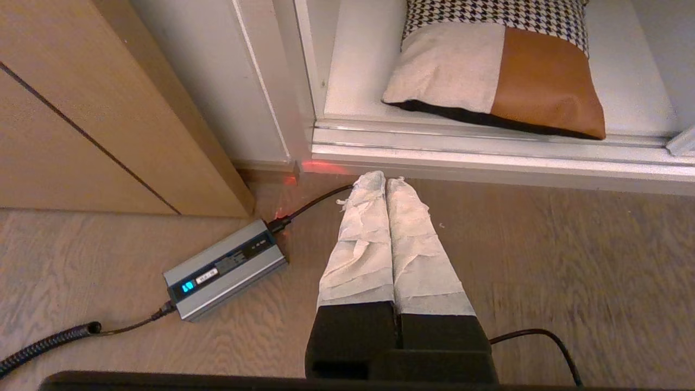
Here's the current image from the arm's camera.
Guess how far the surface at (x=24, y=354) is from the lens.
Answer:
25.0 in
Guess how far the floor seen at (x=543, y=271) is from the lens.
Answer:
27.4 in
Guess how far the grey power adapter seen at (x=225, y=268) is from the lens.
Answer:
26.1 in
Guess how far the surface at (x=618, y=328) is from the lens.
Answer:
25.5 in
